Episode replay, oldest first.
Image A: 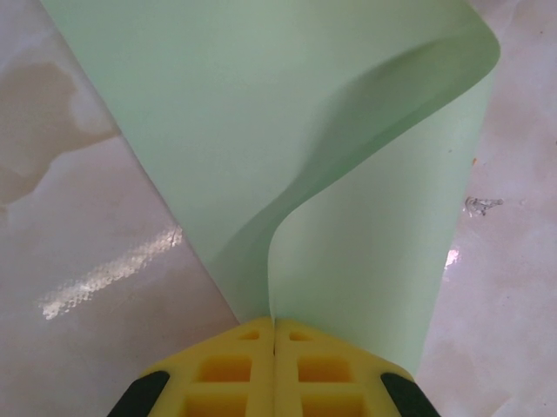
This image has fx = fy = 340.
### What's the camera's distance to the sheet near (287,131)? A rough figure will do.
4 in.

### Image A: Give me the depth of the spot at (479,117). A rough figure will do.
4 in.

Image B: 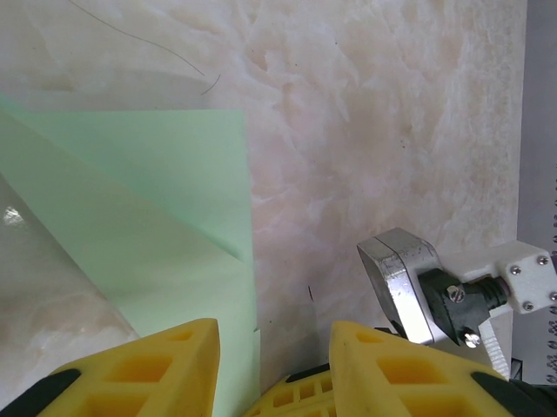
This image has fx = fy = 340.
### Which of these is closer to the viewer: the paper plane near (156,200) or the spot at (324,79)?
The paper plane near (156,200).

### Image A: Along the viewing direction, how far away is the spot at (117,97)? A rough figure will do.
3 in.

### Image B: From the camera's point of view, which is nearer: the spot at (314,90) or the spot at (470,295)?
The spot at (470,295).

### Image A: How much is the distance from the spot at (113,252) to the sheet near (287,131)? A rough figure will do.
2 in.

